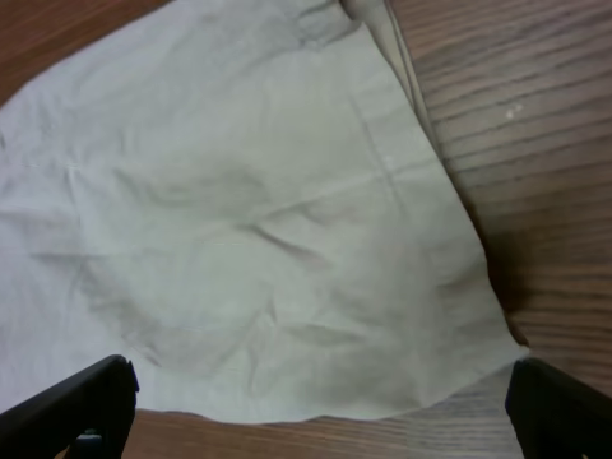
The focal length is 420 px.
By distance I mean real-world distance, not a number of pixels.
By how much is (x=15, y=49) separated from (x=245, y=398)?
1.150 feet

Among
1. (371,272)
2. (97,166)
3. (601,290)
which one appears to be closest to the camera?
(601,290)

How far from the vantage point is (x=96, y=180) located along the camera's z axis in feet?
1.113

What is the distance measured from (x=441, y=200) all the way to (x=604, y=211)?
7.8 centimetres

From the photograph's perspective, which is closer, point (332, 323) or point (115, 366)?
point (115, 366)

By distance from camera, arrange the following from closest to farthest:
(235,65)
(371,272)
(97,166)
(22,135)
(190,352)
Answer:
(371,272) < (235,65) < (190,352) < (97,166) < (22,135)

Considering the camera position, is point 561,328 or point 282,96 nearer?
point 561,328

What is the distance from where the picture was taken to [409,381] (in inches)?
9.61

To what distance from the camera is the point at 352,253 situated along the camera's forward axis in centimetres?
25.4

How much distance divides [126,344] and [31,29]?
273mm

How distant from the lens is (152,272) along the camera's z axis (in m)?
0.326

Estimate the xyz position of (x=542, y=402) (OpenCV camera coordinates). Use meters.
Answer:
(0.047, 0.034, 0.080)

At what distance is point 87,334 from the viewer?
341mm

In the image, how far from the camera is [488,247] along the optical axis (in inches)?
8.66

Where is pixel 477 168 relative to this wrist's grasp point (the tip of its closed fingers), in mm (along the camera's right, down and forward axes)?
(88, -67, 122)

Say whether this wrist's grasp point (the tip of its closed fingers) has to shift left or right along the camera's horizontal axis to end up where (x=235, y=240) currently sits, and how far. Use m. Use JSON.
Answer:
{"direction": "left", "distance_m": 0.052}

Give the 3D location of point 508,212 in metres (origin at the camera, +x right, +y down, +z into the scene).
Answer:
(0.107, -0.009, 0.213)

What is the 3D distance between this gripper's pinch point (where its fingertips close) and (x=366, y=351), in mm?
168

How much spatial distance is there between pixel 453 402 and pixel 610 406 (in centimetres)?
18.7

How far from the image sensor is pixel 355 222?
25.0 centimetres

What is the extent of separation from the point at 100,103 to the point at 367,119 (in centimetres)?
21.8

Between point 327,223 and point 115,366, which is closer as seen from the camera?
point 115,366

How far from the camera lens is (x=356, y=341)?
0.257m

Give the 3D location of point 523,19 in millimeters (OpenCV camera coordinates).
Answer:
(107, -104, 198)

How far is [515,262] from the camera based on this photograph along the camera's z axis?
21.5 cm

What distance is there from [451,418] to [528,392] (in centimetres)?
17.3

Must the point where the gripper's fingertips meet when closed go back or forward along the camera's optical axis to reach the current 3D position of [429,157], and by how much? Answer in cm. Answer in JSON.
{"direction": "forward", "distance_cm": 13.1}
